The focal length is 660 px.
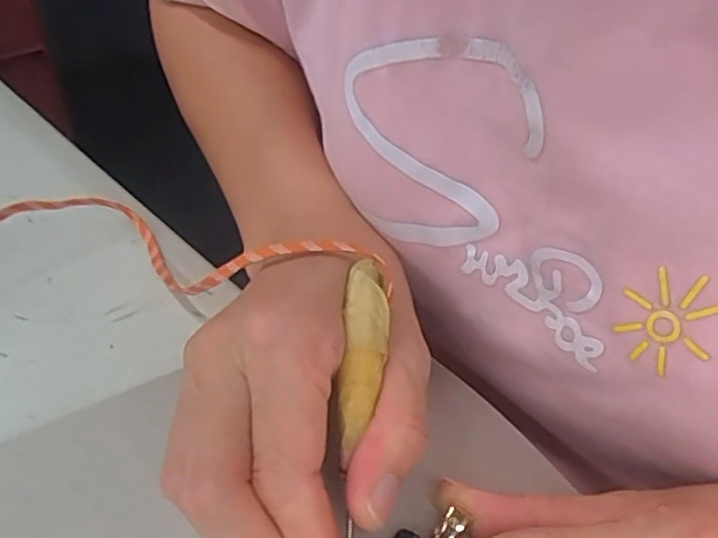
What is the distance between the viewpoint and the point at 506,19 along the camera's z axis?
200 mm

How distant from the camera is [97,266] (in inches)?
11.65

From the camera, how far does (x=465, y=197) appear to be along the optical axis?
226mm

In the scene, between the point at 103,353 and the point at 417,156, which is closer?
the point at 417,156

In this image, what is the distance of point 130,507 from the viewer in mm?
210

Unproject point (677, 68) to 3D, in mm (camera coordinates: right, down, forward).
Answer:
(82, -50, 176)

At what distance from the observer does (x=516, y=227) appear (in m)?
0.223

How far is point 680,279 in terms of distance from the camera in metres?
0.185

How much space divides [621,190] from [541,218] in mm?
30

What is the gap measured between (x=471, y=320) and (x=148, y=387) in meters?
0.124

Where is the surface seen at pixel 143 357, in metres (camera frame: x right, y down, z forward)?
(-0.086, 0.037, 0.261)

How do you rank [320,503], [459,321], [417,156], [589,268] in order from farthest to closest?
[459,321] → [417,156] → [589,268] → [320,503]

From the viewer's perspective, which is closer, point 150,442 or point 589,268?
point 589,268

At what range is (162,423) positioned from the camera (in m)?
0.234

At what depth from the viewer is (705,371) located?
0.597ft

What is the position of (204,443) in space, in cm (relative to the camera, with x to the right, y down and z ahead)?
(-4.2, 4.7, 17.2)

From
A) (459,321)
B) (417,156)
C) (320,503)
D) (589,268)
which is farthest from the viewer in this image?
(459,321)

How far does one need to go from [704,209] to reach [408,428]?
0.099 metres

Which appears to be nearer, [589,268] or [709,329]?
[709,329]

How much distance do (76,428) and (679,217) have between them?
20.7 cm

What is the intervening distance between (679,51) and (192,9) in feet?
0.831

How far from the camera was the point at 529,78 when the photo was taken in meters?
0.196

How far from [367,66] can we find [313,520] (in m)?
0.144
